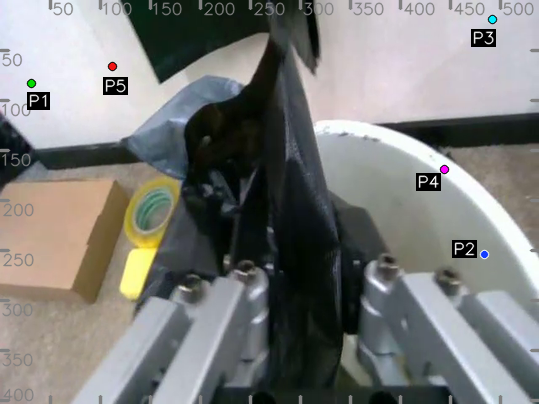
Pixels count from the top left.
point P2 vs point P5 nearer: point P2
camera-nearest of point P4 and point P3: point P4
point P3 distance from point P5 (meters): 0.62
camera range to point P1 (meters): 0.56
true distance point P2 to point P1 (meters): 0.77
